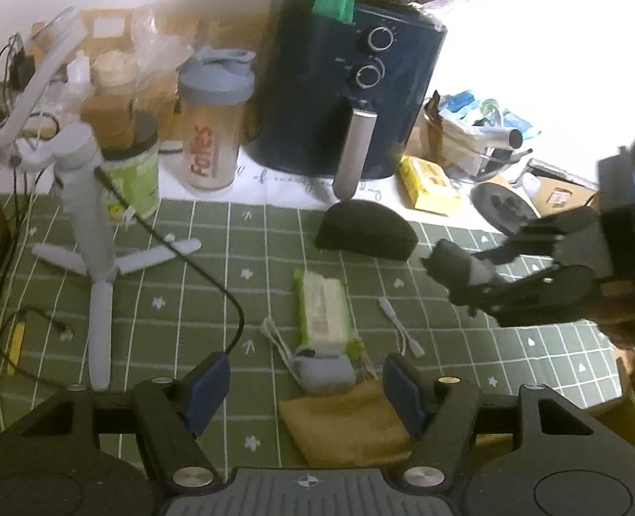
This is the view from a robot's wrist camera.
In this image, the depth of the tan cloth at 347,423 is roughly 333 mm.
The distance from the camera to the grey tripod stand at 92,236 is 310 mm.
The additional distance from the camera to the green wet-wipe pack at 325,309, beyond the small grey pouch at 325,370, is 55 mm.
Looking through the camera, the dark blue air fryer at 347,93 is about 482 mm away.
